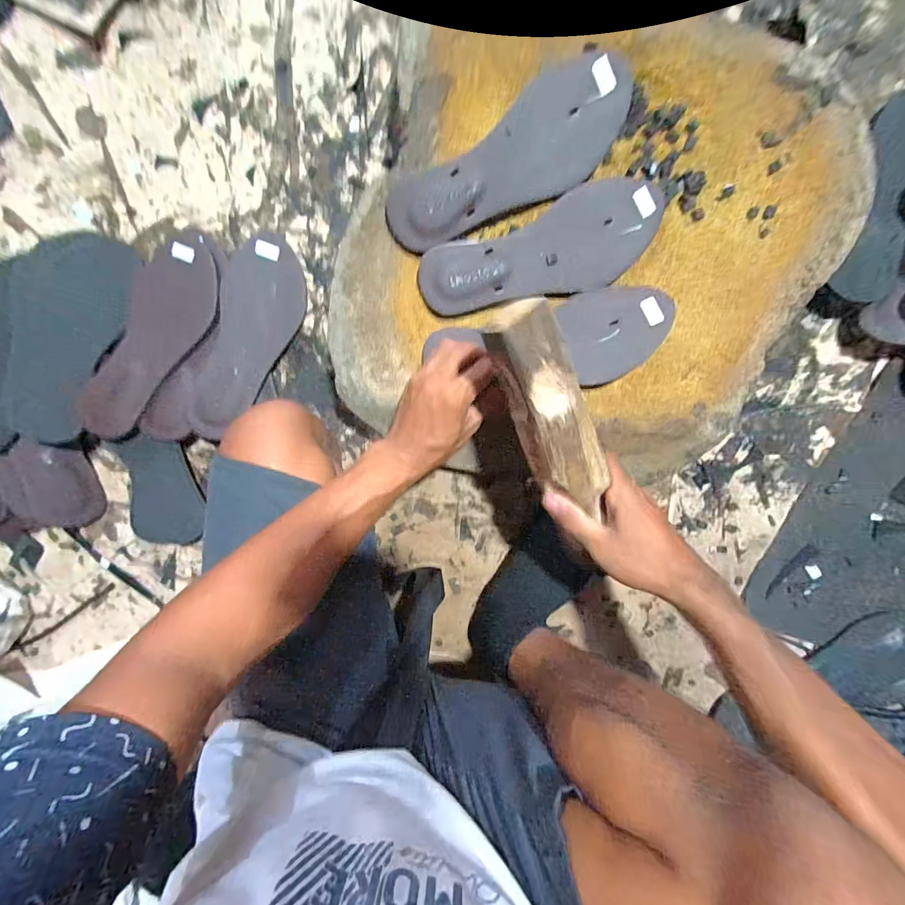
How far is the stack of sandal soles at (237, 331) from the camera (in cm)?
48.3
